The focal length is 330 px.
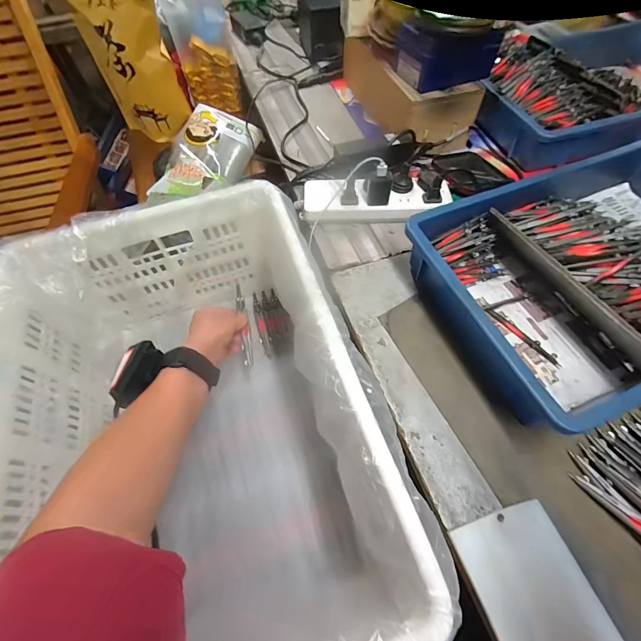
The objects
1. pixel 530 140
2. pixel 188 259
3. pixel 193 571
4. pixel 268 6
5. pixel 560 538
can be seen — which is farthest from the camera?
pixel 268 6

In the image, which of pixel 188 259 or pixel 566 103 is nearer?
pixel 188 259

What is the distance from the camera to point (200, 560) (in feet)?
1.303

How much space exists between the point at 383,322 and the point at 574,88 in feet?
1.770

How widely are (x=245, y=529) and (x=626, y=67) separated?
1178 millimetres

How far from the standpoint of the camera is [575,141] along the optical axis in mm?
517

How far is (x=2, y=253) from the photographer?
0.391m

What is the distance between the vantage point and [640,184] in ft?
1.743

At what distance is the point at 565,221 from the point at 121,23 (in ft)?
2.839

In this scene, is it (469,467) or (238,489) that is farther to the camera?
(238,489)

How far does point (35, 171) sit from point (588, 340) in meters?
1.449

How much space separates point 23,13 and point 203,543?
127.6cm

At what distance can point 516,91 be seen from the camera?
1.929 ft

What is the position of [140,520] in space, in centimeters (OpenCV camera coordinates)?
(-14.2, 15.8, 26.1)

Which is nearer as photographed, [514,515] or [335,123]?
[514,515]

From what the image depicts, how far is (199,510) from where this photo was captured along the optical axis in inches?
16.81

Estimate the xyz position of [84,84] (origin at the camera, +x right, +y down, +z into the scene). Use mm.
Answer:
(-1011, -1013, 1417)

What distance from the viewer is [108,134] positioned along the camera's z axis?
123.3 cm

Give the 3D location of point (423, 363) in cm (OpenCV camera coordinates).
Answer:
(12.4, 5.2, 39.8)

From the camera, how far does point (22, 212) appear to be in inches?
40.40

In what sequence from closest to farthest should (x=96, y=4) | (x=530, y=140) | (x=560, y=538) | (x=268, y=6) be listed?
(x=560, y=538), (x=530, y=140), (x=96, y=4), (x=268, y=6)

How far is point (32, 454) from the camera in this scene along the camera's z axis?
34.1 cm

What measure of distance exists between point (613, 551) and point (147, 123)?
1074mm
